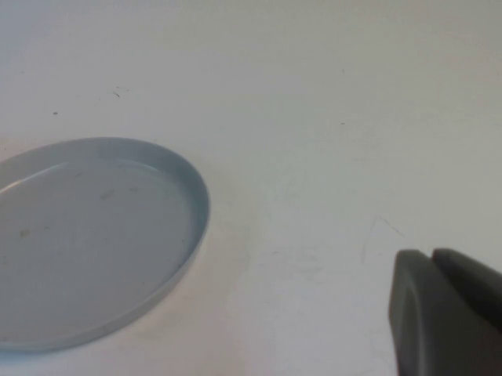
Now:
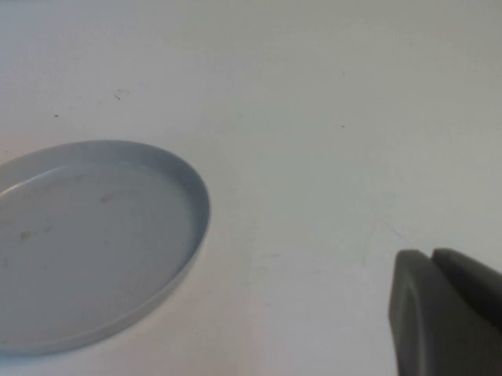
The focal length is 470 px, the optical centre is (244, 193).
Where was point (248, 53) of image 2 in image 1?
[248, 51]
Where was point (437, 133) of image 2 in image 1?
[437, 132]
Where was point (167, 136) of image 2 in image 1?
[166, 134]
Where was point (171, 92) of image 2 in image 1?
[170, 89]
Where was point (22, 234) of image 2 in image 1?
[20, 231]
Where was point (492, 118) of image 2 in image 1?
[492, 117]
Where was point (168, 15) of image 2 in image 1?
[167, 12]
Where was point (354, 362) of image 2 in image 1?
[354, 360]
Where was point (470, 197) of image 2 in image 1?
[470, 196]
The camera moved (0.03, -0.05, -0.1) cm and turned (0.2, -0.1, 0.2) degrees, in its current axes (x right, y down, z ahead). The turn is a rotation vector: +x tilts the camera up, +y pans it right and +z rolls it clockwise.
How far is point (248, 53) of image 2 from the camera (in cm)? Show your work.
Same point in image 1: (248, 51)
Lens distortion: small
Without the rotation = (248, 51) rotated by (-0.2, 0.1, -0.2) degrees = (248, 53)
Disparity in x = 248 - 248 = 0 px, too small to triangulate
Estimated depth: about 51.4 cm
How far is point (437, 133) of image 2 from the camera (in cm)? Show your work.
Same point in image 1: (437, 132)
Lens distortion: small
Without the rotation = (437, 132) rotated by (-0.2, 0.1, -0.2) degrees = (438, 133)
Disparity in x = 438 - 437 = 1 px, too small to triangulate
Estimated depth: about 38.9 cm
